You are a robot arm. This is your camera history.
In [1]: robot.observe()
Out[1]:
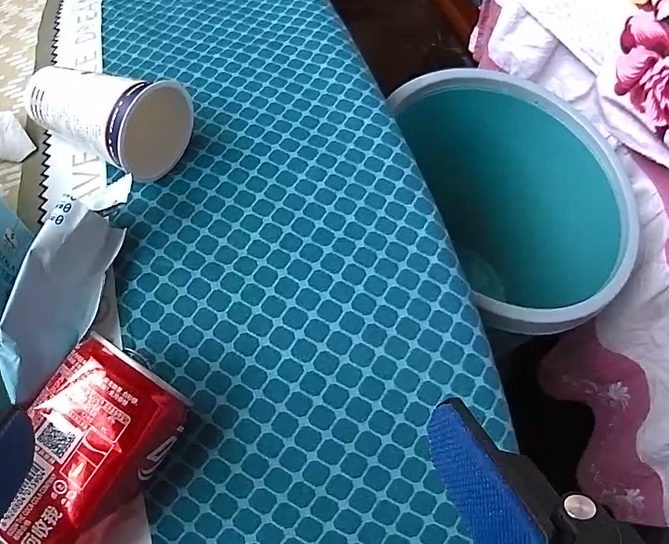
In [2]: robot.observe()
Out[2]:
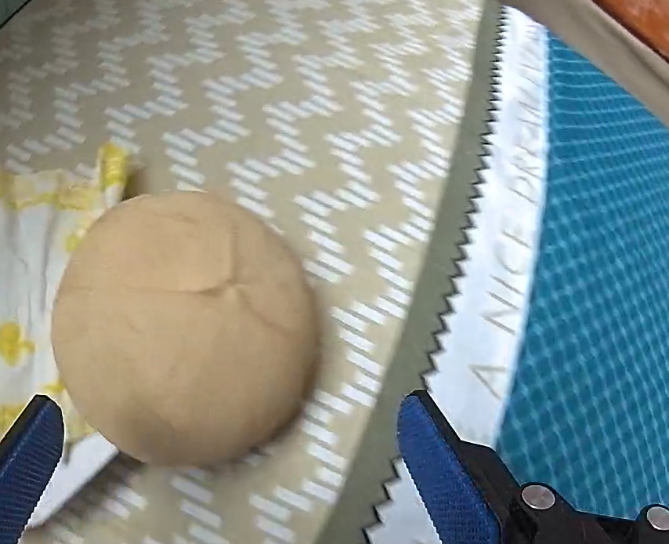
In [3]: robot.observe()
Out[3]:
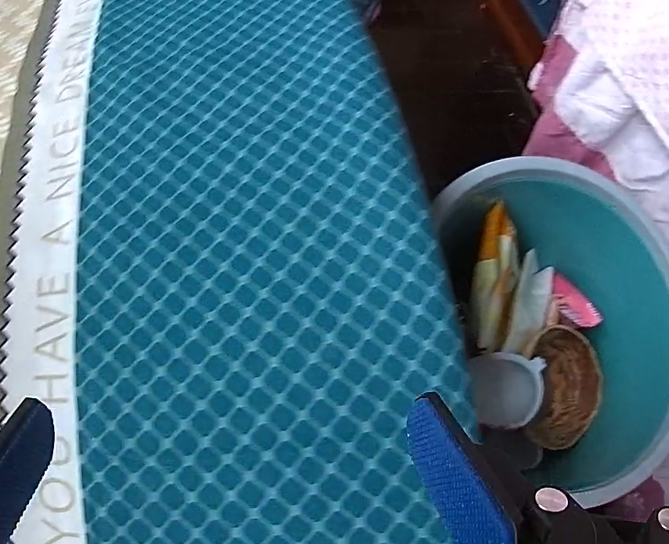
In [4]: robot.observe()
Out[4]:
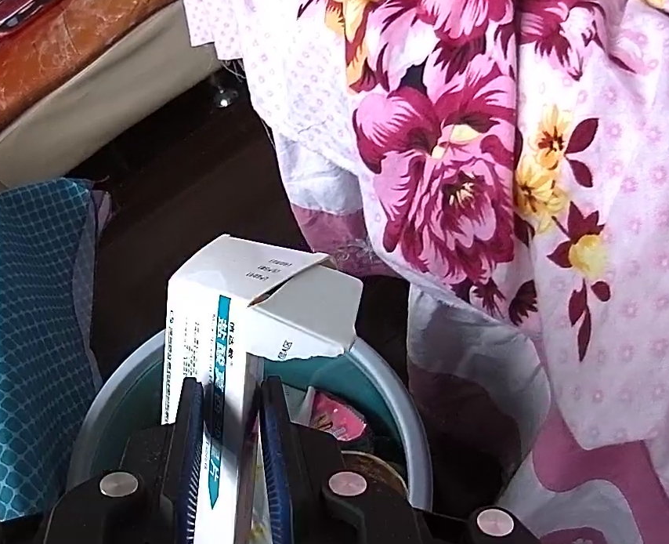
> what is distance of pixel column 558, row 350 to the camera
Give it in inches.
7.3
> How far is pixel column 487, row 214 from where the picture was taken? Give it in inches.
8.4
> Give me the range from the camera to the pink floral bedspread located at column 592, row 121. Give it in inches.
6.3
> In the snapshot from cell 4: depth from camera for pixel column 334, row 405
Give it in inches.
14.2
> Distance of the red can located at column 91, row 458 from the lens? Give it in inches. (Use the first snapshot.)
5.9
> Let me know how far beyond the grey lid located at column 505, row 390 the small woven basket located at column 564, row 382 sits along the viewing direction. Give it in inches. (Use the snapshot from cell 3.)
3.0
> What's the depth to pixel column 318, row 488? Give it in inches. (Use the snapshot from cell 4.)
3.1
